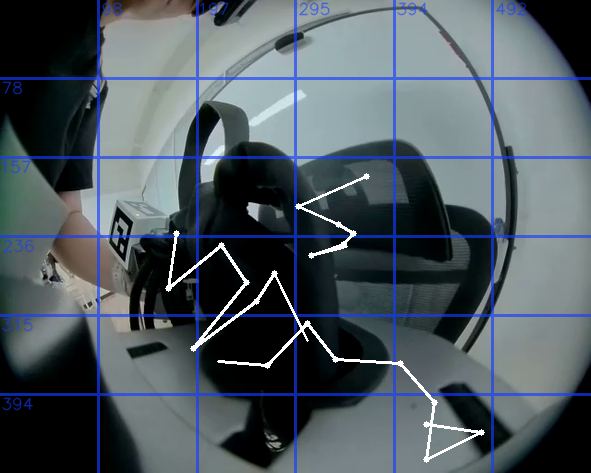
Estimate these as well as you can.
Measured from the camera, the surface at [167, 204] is 1.72 metres away.
